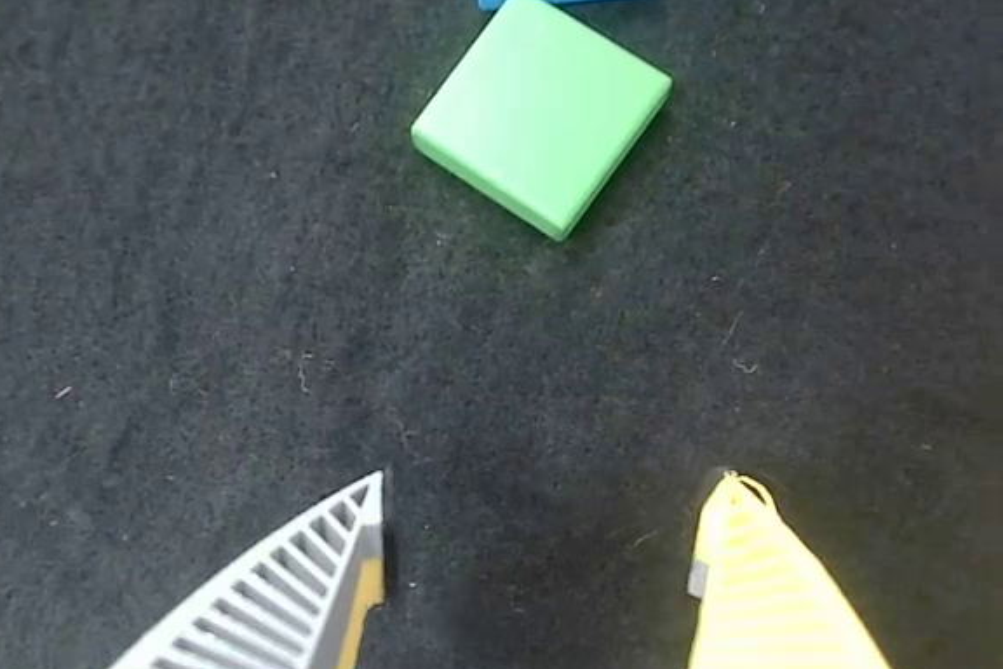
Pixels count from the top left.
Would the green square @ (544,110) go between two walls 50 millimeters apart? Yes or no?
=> yes
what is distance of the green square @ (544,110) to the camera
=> 14.8 centimeters
